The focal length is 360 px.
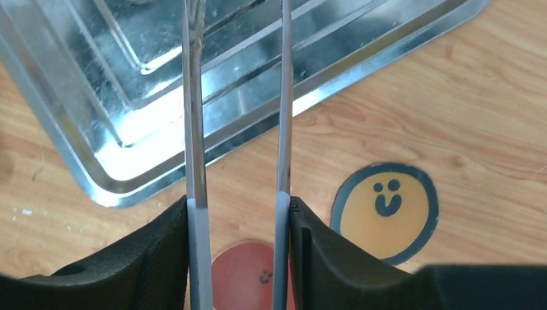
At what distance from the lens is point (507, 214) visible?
0.29 metres

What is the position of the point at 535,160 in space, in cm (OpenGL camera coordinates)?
(20.1, -0.4, -28.1)

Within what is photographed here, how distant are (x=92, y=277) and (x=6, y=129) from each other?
0.29 metres

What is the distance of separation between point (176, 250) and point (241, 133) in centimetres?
17.6

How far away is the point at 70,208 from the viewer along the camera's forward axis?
0.29m

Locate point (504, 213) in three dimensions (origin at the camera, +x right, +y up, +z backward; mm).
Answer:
(183, -46, -287)

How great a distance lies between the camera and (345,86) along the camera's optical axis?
0.861ft

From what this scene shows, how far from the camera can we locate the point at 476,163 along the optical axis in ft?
0.92

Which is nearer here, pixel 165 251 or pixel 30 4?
pixel 165 251

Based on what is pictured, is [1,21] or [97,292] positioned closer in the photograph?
[97,292]

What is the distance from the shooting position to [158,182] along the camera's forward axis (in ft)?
0.91

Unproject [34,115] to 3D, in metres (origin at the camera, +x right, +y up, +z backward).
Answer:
(-0.194, 0.032, -0.276)

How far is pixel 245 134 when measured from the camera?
0.27m

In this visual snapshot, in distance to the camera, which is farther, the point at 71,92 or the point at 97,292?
the point at 71,92

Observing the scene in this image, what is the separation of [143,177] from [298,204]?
0.616 feet

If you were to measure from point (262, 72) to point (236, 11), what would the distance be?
4.9 centimetres

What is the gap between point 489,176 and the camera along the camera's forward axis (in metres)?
0.28

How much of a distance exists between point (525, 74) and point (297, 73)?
16.9 centimetres

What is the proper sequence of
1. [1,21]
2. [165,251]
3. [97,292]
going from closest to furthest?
[97,292] < [165,251] < [1,21]

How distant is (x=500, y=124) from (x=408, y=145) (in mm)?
70

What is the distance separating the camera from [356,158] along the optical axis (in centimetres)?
28.1

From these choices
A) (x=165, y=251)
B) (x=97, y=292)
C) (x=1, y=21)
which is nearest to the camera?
(x=97, y=292)

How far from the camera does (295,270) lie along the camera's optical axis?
107 mm
